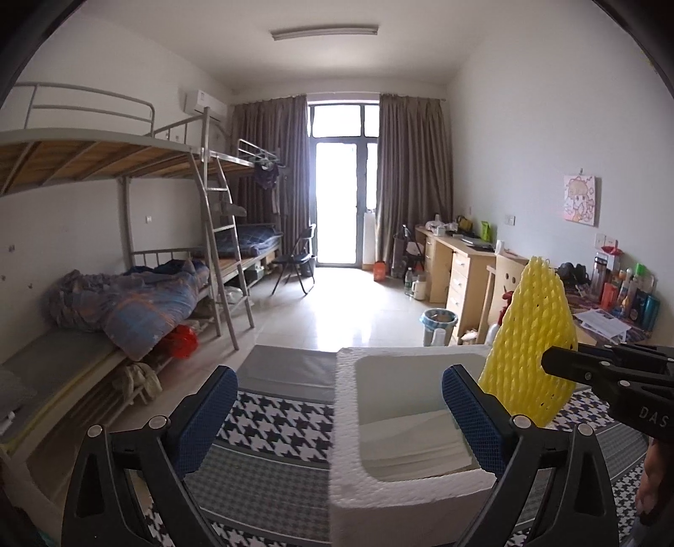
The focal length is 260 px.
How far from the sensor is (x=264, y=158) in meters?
2.640

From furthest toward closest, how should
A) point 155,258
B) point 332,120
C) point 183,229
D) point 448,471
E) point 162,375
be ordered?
point 332,120 > point 183,229 > point 155,258 > point 162,375 > point 448,471

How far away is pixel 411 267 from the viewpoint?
305.6 cm

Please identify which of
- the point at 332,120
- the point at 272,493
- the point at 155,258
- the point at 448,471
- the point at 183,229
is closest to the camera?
the point at 448,471

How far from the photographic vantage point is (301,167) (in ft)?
11.207

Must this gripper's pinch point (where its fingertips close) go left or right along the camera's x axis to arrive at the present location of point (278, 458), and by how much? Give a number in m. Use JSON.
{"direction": "left", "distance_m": 0.080}

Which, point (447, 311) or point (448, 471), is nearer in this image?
point (448, 471)

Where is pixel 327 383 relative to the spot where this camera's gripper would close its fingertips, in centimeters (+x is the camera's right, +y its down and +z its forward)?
(-2.0, 12.8, 31.6)

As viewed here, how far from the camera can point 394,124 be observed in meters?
3.106

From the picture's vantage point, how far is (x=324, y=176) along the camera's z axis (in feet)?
11.933

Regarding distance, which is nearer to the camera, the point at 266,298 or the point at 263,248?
the point at 266,298

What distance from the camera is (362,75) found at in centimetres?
282.4

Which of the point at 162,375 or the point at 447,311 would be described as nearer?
the point at 162,375

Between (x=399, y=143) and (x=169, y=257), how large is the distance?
3.263 meters

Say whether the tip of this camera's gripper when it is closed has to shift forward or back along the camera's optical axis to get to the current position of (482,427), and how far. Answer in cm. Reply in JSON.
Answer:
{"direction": "back", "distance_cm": 5.7}

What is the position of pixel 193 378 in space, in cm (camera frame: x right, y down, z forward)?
(-95.2, 55.7, 144.9)

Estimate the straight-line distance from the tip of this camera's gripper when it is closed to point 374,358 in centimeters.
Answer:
13.0

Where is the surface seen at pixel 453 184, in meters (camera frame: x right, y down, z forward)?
(1.659, -1.568, 3.262)

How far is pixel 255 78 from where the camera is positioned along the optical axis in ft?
9.010

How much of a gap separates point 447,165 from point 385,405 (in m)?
3.884

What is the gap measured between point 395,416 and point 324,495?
0.432 ft

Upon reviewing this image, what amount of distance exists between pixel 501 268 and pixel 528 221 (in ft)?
2.993

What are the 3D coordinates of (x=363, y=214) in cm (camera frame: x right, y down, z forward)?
(36.6, -118.5, 379.1)

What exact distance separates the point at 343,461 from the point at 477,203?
3111 millimetres

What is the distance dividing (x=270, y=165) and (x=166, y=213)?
1.324 meters

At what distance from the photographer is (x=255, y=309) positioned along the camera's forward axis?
8.408 feet

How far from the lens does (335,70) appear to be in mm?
2712
